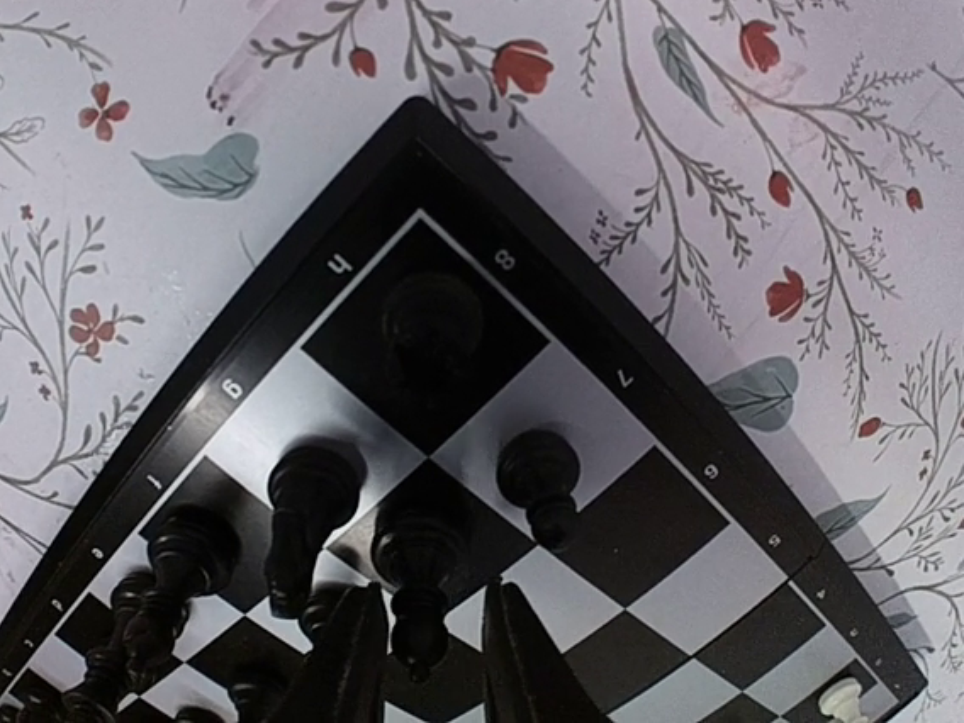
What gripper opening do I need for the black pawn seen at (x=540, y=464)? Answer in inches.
0.5 in.
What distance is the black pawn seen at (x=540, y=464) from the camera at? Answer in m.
0.101 m.
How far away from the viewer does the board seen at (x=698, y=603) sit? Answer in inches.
4.6 in.
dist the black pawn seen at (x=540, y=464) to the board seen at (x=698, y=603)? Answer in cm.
6.5 cm.
